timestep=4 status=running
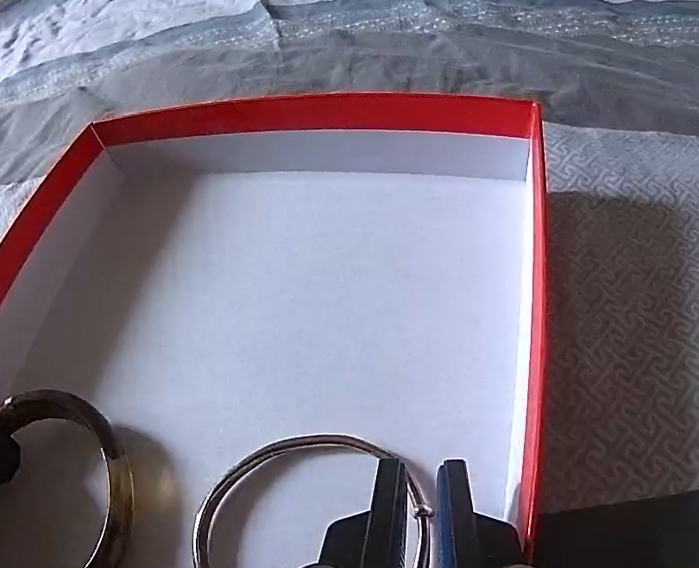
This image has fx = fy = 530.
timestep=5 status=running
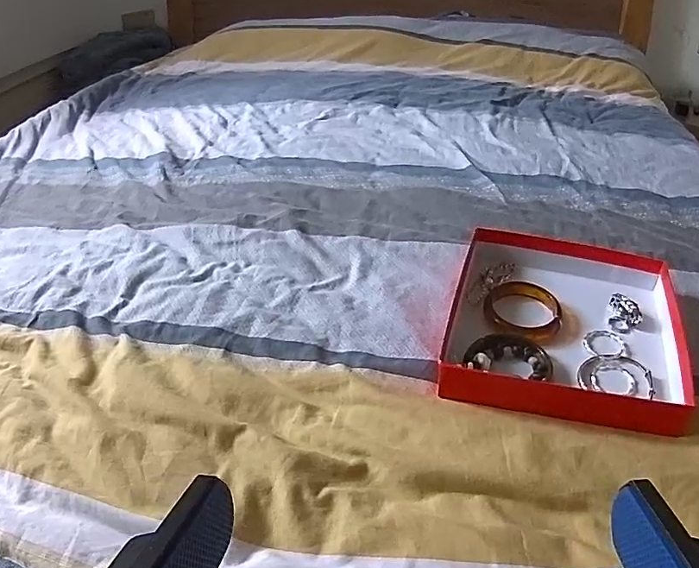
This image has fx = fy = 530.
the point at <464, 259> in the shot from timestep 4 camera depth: 7 inches.
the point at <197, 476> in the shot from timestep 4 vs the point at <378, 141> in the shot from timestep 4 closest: The point at <197, 476> in the shot from timestep 4.
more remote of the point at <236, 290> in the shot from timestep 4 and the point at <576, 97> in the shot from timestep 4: The point at <576, 97> in the shot from timestep 4.
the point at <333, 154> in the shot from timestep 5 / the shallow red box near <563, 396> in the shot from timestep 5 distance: 24 inches.
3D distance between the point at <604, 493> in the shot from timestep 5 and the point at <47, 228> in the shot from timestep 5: 29 inches.
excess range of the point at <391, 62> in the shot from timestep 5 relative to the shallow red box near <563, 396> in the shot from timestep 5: 42 inches.
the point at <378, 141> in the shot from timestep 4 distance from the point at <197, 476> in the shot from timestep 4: 6 inches.
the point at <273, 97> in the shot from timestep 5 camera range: 46 inches.
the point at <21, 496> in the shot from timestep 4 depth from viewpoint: 6 inches.
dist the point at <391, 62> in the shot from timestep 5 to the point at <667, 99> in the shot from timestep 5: 44 inches.
